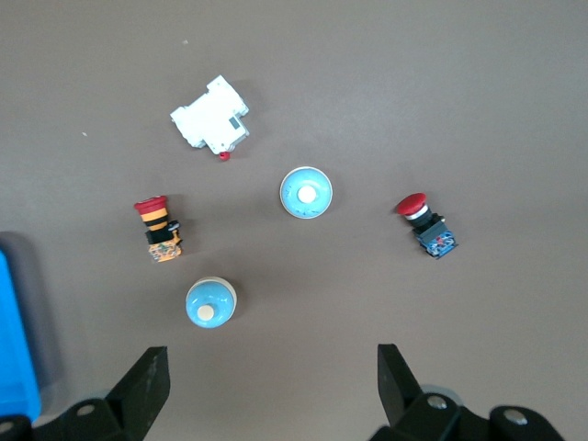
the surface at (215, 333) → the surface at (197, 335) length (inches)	1.0
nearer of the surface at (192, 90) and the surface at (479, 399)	surface at (192, 90)
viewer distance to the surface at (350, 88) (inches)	16.7
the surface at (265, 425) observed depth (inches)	19.7
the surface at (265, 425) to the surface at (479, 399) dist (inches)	11.9
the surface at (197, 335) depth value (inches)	18.8
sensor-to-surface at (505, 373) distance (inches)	19.1
